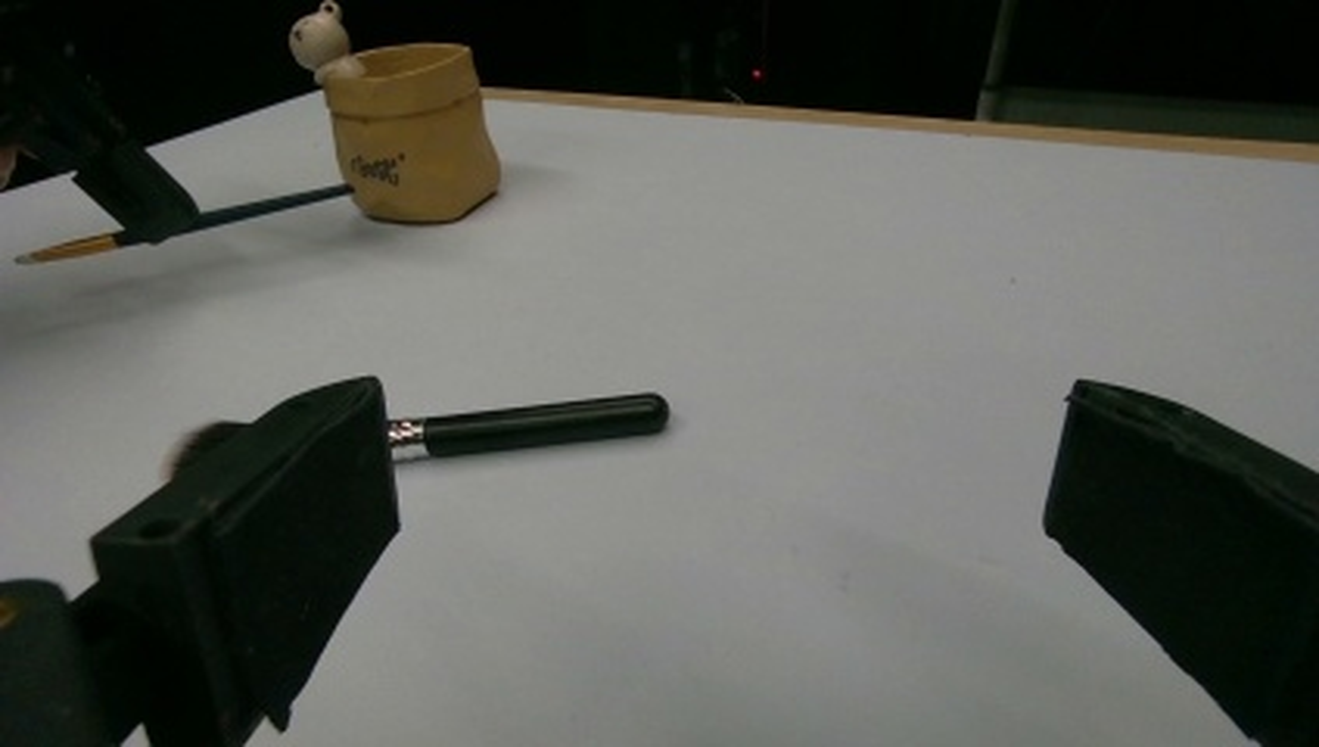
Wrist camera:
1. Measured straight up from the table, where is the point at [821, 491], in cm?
0.0
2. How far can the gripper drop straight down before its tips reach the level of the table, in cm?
6.6
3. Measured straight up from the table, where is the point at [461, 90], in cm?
6.2
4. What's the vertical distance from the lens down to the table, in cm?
13.8
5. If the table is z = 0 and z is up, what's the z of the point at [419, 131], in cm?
4.9
